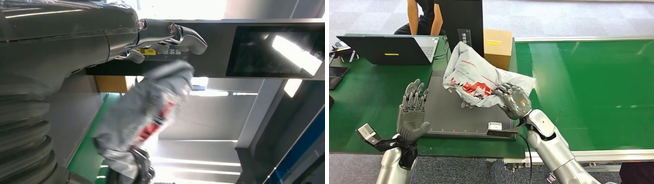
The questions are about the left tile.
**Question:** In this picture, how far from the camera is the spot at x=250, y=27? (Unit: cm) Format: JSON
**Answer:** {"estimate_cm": 40}

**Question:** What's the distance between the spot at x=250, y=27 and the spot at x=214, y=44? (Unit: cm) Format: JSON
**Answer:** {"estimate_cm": 9}

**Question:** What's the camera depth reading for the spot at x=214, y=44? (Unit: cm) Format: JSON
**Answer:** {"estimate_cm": 42}

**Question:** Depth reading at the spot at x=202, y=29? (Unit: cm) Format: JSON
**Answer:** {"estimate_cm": 40}

